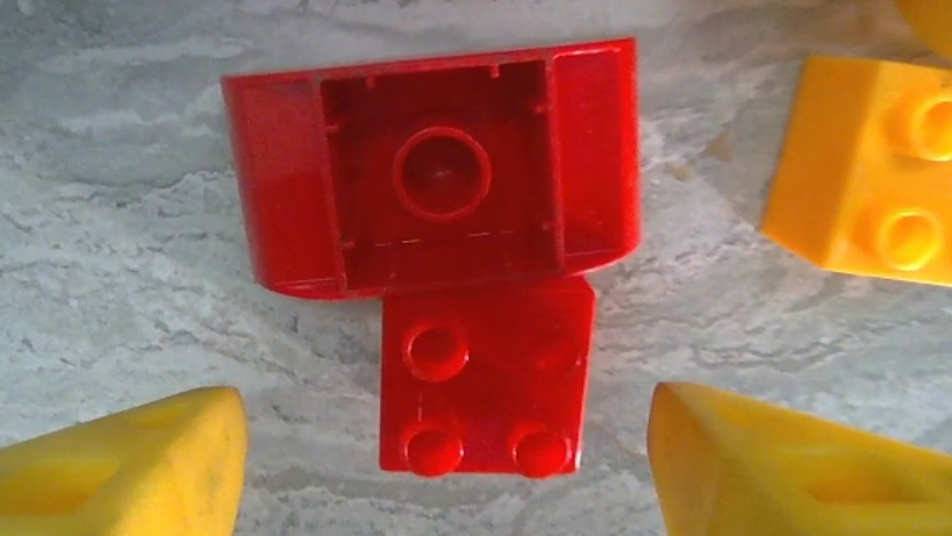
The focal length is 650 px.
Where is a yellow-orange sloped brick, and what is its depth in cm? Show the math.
Location: (870, 171)
Endpoints: (854, 273), (879, 61)
Span in pixels = √((879 − 854)² + (273 − 61)²) = 213 px
Real span ≈ 3.1 cm
Distance from the camera = focal length × real span / span in pixels = 650 × 3.1 / 213 = 9.5 cm
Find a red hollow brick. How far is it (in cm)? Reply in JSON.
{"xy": [428, 171], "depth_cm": 9.4}
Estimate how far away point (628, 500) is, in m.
0.125
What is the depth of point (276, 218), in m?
0.092
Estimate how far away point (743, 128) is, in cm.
10.9
